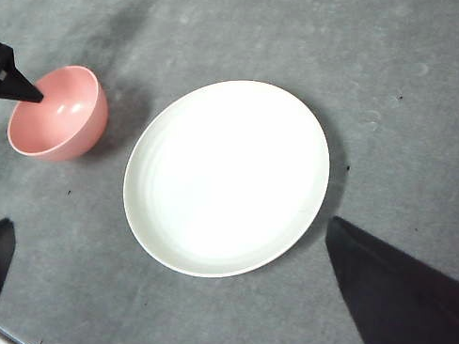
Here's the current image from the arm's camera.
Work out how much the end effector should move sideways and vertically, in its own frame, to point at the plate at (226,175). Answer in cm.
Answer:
right 5.4 cm and down 12.0 cm
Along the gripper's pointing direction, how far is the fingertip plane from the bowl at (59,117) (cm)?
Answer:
40.7 cm
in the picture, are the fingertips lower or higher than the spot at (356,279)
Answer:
higher
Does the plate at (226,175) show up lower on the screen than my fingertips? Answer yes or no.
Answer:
no
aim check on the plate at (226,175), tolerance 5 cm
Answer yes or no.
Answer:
no
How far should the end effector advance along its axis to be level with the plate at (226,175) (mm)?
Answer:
266 mm
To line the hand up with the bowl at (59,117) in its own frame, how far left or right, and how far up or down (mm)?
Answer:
left 141 mm and down 109 mm
